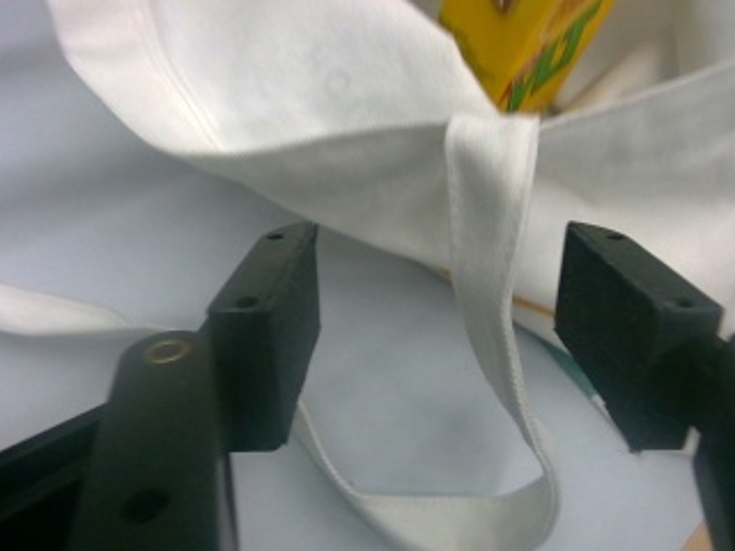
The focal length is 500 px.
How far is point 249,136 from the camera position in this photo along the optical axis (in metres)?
0.170

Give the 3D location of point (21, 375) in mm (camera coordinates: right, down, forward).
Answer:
(-118, 34, 180)

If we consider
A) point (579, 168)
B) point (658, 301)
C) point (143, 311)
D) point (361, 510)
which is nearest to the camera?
point (658, 301)

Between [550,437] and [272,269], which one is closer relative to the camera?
[272,269]

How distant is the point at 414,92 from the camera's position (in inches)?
6.41

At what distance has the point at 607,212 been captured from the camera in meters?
0.164

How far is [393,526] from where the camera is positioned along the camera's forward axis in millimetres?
168

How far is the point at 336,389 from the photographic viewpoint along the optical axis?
0.635ft

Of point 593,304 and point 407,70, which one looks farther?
point 407,70

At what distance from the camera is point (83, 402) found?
179 mm

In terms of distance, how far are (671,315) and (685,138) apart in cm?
11.2

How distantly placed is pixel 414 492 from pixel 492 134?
5.13 inches

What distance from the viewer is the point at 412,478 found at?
0.595ft

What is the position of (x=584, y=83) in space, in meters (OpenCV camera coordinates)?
(0.107, -0.094, 0.236)

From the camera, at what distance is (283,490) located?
17.4 centimetres

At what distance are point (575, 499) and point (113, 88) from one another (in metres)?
0.218

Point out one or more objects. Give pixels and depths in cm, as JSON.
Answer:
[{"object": "white strap", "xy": [494, 285], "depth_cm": 12.0}]

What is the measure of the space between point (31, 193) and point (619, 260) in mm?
221
